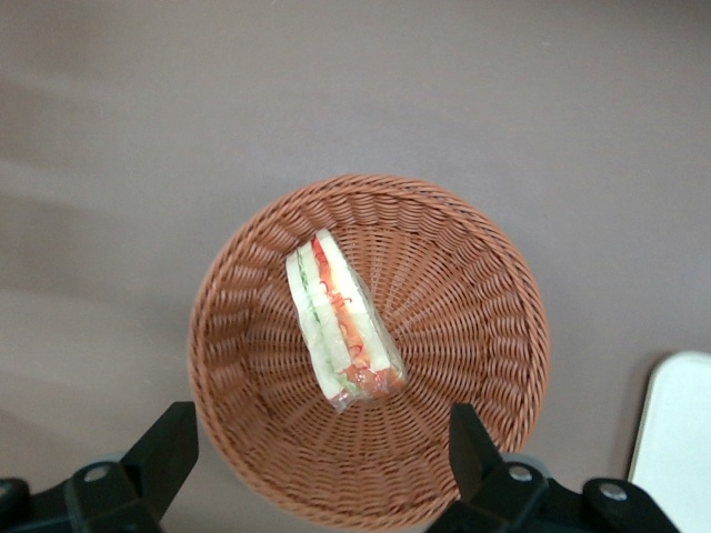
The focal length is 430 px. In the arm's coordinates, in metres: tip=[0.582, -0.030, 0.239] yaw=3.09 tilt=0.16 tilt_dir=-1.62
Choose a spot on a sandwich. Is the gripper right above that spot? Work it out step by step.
Sandwich: pixel (343, 327)
Going straight down, the gripper lands at: (339, 351)
Offset right in the image ≈ 0.002 m
Offset up in the image ≈ 0.014 m
Image right, in the arm's axes = (cos(yaw), sin(yaw)) = (cos(3.09), sin(3.09)) = (-0.999, 0.052)
Image up, in the arm's axes = (-sin(yaw), cos(yaw)) = (-0.052, -0.999)
Move = offset right * image right + offset up * image up = 0.002 * (-0.999, 0.052) + 0.014 * (-0.052, -0.999) = (-0.003, -0.014) m
Goal = tip + move = (0.582, -0.030) + (-0.003, -0.014) = (0.579, -0.044) m
Length of the move = sqrt((-0.003)^2 + (-0.014)^2) = 0.014 m
Lined up (within 0.02 m)? 0.014 < 0.02, so yes
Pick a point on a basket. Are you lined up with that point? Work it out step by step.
Basket: pixel (489, 334)
Going straight down, the gripper lands at: (339, 351)
Offset right in the image ≈ 0.132 m
Offset up in the image ≈ -0.007 m (measured in the arm's xy plane; from this camera angle, the point appears above the landing spot)
Image right, in the arm's axes = (cos(yaw), sin(yaw)) = (cos(3.09), sin(3.09)) = (-0.999, 0.052)
Image up, in the arm's axes = (-sin(yaw), cos(yaw)) = (-0.052, -0.999)
Move = offset right * image right + offset up * image up = 0.132 * (-0.999, 0.052) + (-0.007) * (-0.052, -0.999) = (-0.132, 0.014) m
Goal = tip + move = (0.582, -0.030) + (-0.132, 0.014) = (0.450, -0.016) m
Length of the move = sqrt((-0.132)^2 + 0.014^2) = 0.133 m
Lined up (within 0.02 m)? 0.133 >= 0.02, so no
